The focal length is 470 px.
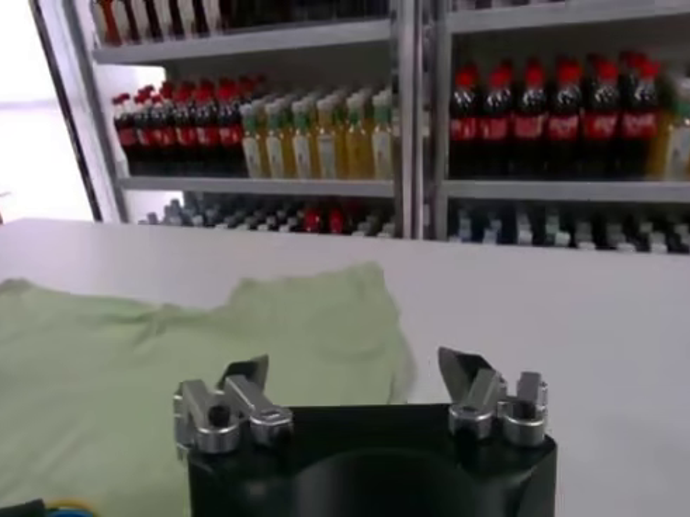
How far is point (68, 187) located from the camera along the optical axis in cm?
240.3

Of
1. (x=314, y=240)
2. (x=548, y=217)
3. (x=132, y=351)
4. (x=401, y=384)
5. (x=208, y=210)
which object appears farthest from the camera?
(x=208, y=210)

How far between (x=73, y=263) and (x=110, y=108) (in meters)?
1.763

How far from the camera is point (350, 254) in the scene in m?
0.607

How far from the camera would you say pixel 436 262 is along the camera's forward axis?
56.9 centimetres

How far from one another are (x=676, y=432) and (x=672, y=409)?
2.3 cm

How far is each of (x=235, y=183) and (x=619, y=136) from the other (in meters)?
0.927

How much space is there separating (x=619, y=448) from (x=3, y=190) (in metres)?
3.114

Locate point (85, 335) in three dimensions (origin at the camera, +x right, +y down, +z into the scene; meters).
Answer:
(-0.272, 0.080, 0.484)

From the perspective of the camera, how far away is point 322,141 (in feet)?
3.865

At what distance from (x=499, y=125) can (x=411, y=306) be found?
0.711 meters

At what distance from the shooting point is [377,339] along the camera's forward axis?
1.428 ft

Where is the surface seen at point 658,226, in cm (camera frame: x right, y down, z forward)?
(75.6, -7.6, 111.7)

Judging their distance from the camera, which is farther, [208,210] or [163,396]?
[208,210]

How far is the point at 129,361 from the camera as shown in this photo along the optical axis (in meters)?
0.435

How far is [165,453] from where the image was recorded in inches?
13.09

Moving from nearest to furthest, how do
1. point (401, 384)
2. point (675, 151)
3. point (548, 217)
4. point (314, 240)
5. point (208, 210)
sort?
1. point (401, 384)
2. point (314, 240)
3. point (675, 151)
4. point (548, 217)
5. point (208, 210)

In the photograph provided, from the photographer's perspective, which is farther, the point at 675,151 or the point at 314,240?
the point at 675,151

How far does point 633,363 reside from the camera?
37.8cm

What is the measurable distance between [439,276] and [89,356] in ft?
1.229

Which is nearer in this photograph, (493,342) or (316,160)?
(493,342)

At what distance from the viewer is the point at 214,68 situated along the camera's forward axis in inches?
60.37

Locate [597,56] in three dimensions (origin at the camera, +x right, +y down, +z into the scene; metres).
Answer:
(0.580, -0.462, 1.066)
